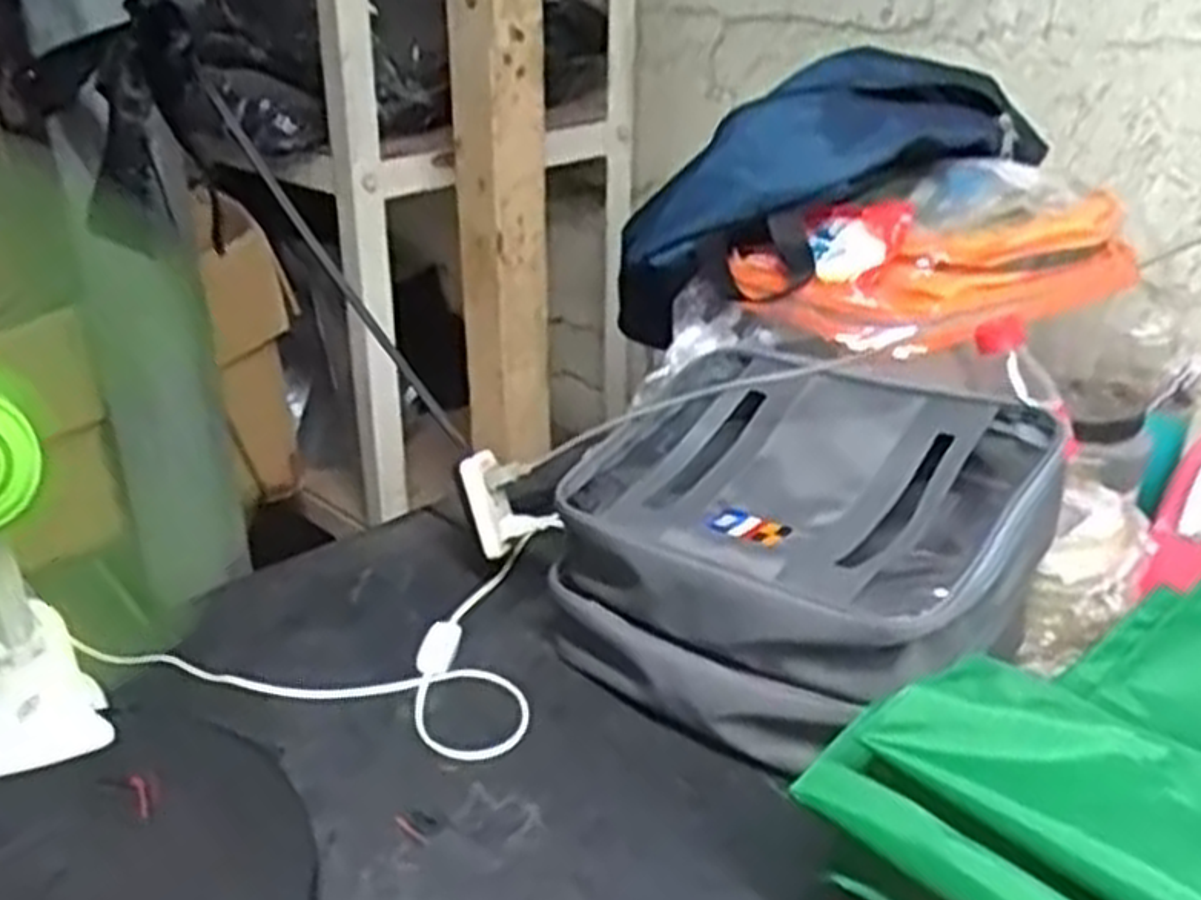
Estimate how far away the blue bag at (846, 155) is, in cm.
93.2
